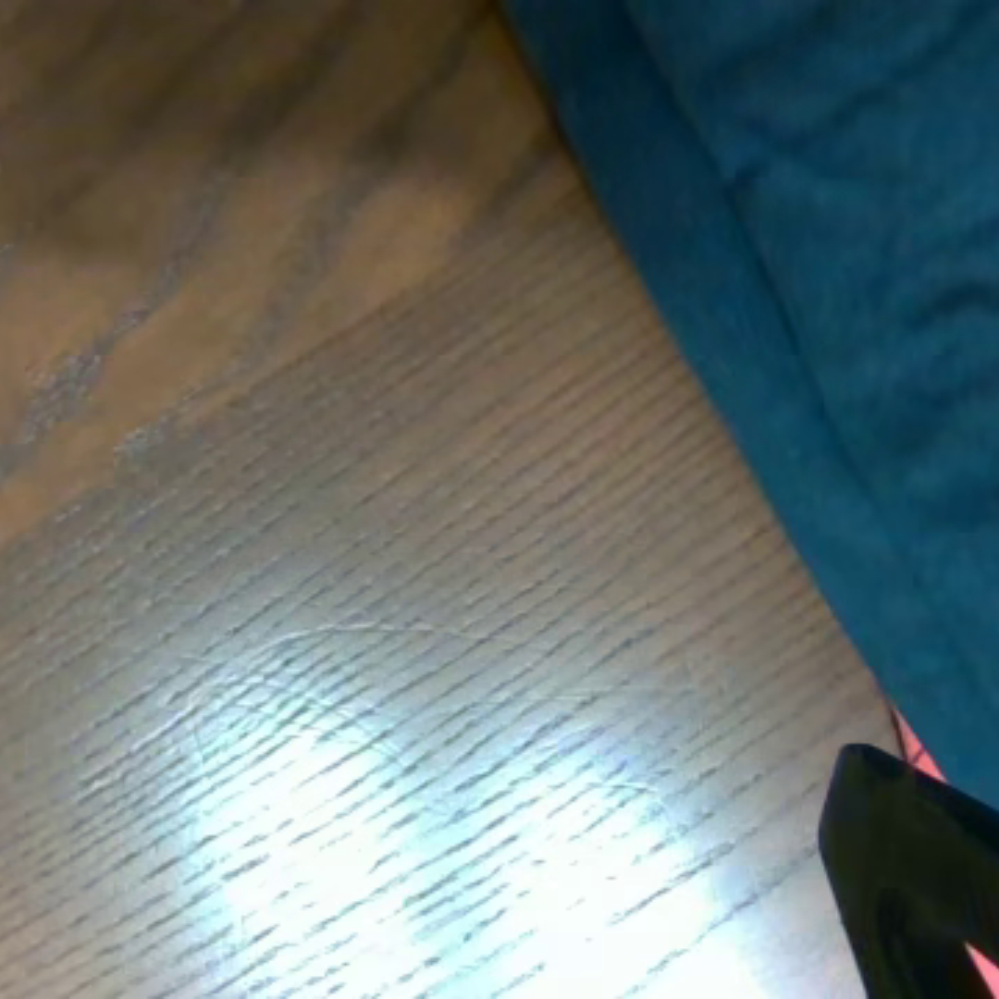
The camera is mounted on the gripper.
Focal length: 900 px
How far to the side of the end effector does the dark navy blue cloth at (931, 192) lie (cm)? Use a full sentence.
The side-to-side move that centers the gripper on the dark navy blue cloth at (931, 192) is 10.0cm right.

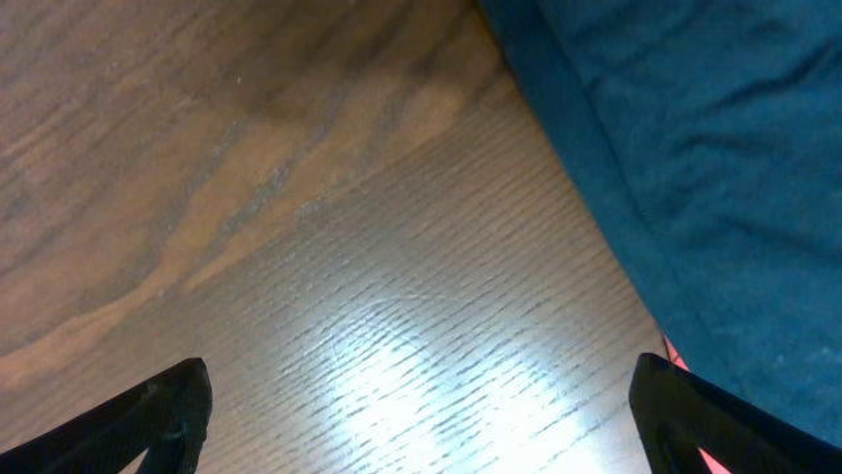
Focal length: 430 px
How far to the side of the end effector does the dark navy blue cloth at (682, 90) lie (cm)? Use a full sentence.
The side-to-side move that centers the gripper on the dark navy blue cloth at (682, 90) is 10.0cm right.

